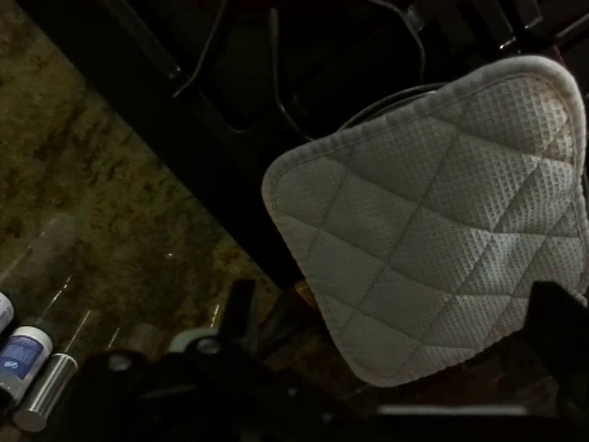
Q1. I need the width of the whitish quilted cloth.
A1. approx. 0.191m

